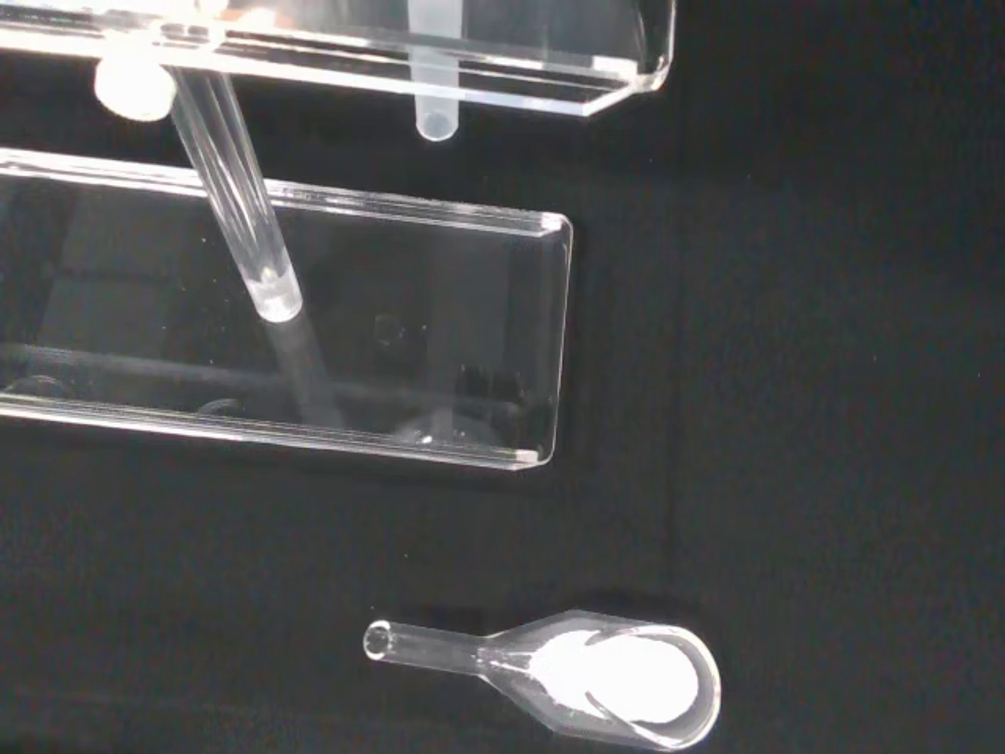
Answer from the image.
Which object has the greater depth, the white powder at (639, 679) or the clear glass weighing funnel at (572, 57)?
The white powder

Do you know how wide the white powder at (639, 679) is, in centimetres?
2.2 centimeters

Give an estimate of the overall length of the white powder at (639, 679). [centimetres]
5.1 centimeters

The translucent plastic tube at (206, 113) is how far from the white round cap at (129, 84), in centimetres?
4.3 centimeters

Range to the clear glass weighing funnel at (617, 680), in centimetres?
29.1 centimeters

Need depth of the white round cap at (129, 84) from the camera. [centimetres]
18.1 centimeters

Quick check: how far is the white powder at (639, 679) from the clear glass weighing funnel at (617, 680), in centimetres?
0.7 centimeters

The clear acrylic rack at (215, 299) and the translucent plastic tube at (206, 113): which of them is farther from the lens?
The clear acrylic rack

